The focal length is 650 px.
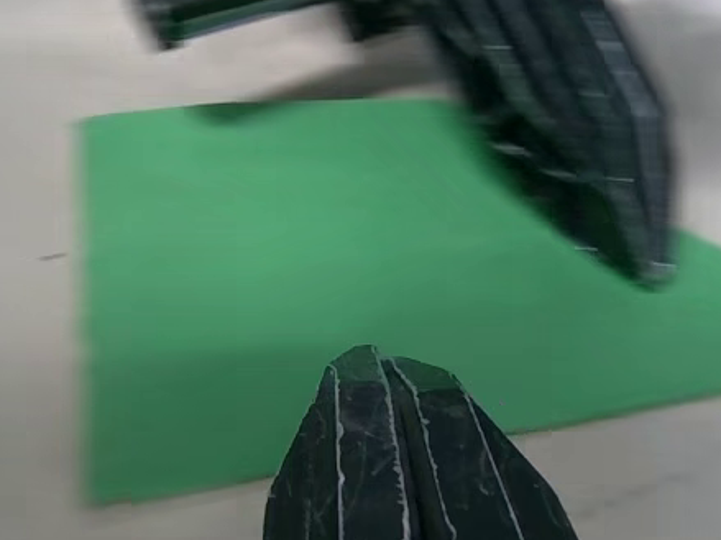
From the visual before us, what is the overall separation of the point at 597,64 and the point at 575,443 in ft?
0.223

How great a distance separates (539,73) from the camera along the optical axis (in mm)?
121

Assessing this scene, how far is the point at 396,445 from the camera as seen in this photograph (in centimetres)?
6.8

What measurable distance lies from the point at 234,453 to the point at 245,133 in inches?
2.72

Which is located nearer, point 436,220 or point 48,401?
point 48,401

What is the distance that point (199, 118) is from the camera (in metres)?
0.135

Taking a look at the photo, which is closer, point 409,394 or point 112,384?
point 409,394

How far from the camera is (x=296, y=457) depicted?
7.1cm

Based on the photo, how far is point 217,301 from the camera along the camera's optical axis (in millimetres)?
115

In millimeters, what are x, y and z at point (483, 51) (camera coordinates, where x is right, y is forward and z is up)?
(23, 124, 41)

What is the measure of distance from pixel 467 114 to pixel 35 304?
0.092m

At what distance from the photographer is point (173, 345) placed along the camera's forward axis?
10.8cm

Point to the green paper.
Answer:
[260,266]

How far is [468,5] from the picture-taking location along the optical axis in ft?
0.411

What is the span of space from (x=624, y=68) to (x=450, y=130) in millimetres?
38

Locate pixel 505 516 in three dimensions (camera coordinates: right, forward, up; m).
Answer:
(0.014, 0.063, -0.024)

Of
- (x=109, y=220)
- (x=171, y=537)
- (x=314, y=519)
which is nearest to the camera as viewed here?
(x=314, y=519)

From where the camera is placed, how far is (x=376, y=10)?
0.147 meters
